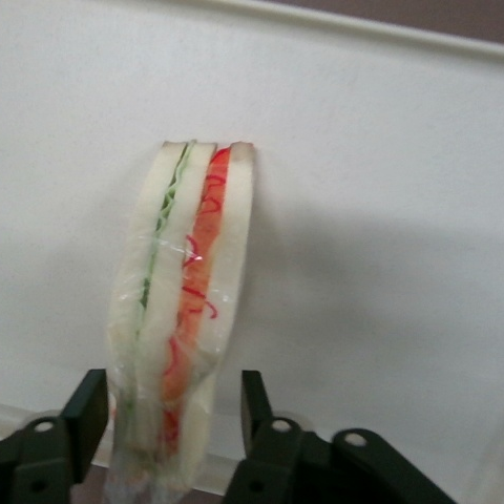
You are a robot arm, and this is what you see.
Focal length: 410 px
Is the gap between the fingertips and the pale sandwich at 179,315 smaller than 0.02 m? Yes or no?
No

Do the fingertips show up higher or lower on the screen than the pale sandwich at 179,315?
Lower

